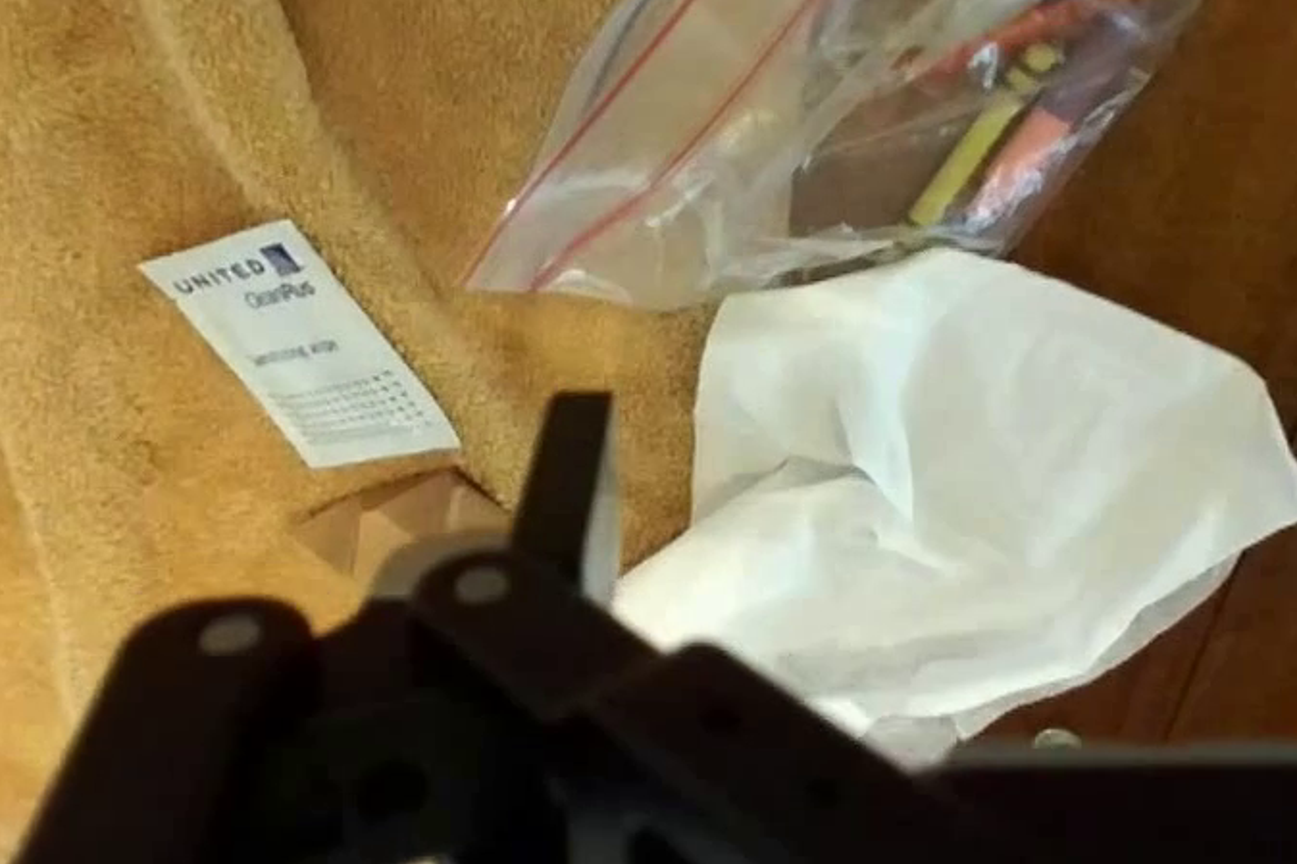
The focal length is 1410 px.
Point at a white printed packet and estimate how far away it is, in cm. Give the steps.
Pixel: (301, 345)
Edge pixels: (212, 241), (396, 457)
Size in the image = sqrt((396 - 212)**2 + (457 - 241)**2) = 284 px
Physical size ~ 7.9 cm
Distance from the camera = focal length * physical size / size in the image = 1410 * 7.9 / 284 = 39.2 cm
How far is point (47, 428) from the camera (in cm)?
38.4
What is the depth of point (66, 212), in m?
0.37
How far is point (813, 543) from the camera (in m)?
0.40
